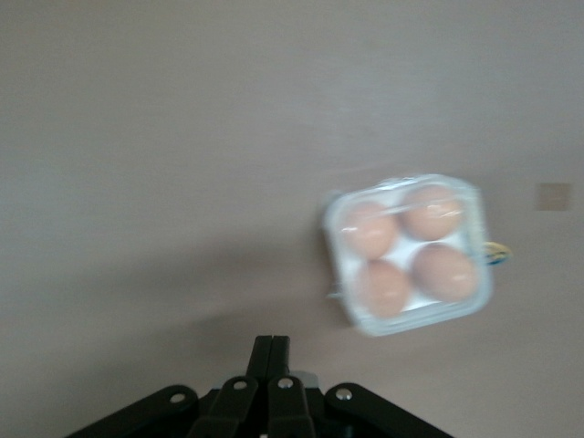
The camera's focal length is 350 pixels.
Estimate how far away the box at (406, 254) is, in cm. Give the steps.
True size ~ 12.2 cm
Endpoints: (393, 179), (420, 326)
Size in the image = sqrt((420 - 393)**2 + (326 - 179)**2) = 149 px
Distance = focal length * true size / size in the image = 350 * 12.2 / 149 = 28.7 cm
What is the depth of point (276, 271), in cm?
29.1
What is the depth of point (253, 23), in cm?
27.1
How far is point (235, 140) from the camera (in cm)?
28.0
